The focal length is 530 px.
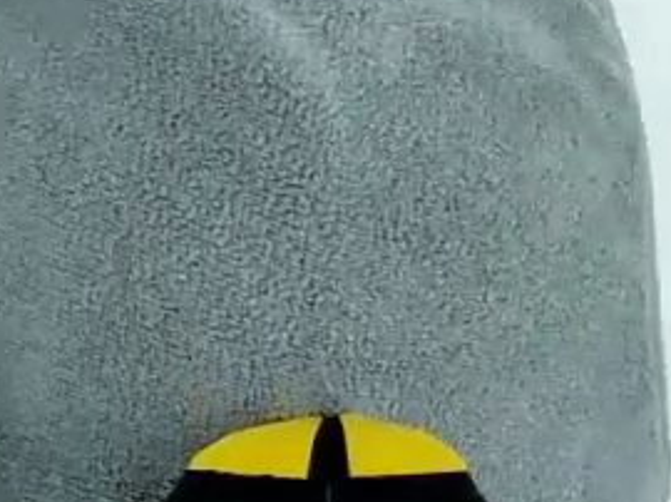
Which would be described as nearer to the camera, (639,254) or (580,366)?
(580,366)

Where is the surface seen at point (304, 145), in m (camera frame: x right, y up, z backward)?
(-0.008, 0.026, -0.129)

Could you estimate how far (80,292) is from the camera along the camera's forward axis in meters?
0.107

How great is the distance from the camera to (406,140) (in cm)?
14.1

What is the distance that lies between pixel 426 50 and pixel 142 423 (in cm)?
12.9

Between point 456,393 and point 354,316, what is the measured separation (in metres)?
0.036

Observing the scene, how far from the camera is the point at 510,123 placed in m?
0.156

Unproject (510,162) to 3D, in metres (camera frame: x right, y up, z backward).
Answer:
(0.054, 0.026, -0.153)

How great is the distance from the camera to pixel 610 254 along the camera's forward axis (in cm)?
16.3

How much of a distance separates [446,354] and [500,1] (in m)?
0.123

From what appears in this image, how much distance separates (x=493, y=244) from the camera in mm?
146

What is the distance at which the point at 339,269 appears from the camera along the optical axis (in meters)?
0.128

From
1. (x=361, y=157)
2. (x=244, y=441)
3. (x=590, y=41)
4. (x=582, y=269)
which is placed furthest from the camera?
(x=590, y=41)

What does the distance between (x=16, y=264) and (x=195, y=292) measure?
42mm

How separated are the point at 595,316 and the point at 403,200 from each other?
78 mm

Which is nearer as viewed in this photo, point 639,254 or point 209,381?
point 209,381

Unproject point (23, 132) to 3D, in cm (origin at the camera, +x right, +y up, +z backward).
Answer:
(-7.4, 2.6, -10.6)

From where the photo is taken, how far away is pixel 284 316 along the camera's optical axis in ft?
0.399

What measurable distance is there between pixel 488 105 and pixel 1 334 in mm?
148

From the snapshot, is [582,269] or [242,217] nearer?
[242,217]

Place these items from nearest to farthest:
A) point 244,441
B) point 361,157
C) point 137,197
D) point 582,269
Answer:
point 244,441 → point 137,197 → point 361,157 → point 582,269

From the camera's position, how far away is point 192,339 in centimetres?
11.4

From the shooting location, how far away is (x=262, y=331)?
119 millimetres
